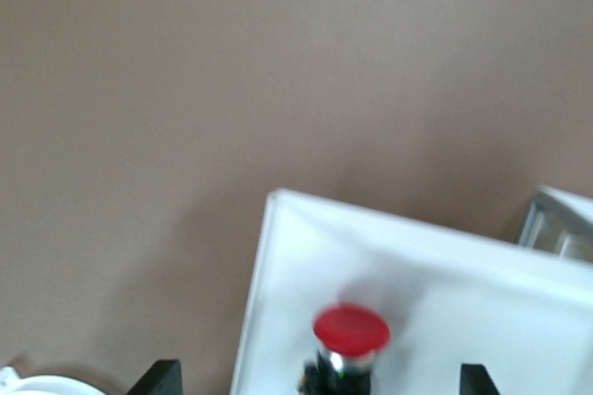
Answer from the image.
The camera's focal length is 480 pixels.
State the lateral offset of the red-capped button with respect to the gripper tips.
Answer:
Right by 0.4 inches.
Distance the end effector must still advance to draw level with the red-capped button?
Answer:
Approx. 2.8 inches.
